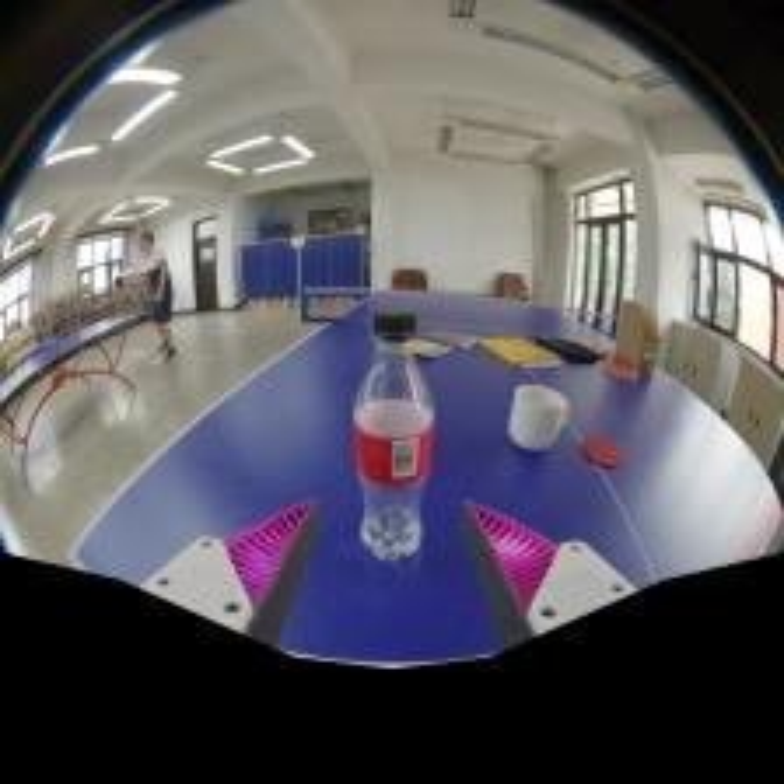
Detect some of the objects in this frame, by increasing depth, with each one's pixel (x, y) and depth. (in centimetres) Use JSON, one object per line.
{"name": "clear plastic bottle", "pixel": [393, 407], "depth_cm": 21.5}
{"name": "white cup", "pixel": [537, 418], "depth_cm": 43.6}
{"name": "red round coaster", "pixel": [596, 449], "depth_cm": 45.8}
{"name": "red round coaster", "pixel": [617, 369], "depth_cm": 87.2}
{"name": "brown cardboard box", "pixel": [638, 327], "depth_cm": 88.3}
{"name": "yellow book", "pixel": [519, 351], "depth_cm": 98.0}
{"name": "brown chair", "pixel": [509, 285], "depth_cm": 579.8}
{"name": "brown chair", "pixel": [404, 278], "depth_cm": 588.1}

